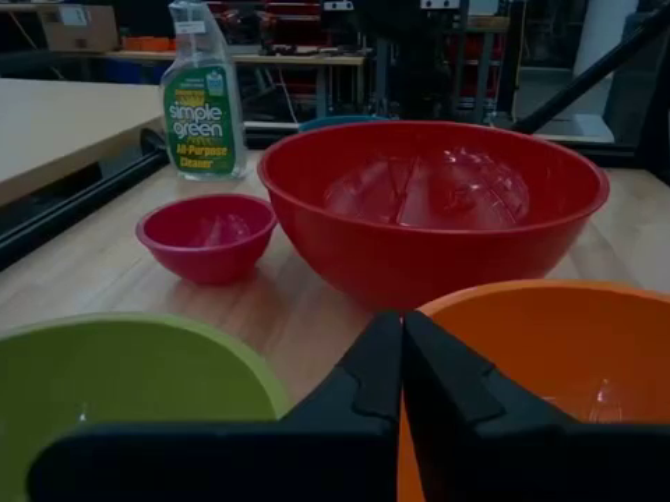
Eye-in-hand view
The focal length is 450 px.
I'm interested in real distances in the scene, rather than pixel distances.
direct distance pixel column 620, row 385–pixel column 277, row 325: 234 mm
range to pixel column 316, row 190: 417 mm
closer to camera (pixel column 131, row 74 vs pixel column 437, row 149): pixel column 437, row 149
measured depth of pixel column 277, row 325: 354 mm
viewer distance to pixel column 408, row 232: 235 mm
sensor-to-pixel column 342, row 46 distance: 3284 mm
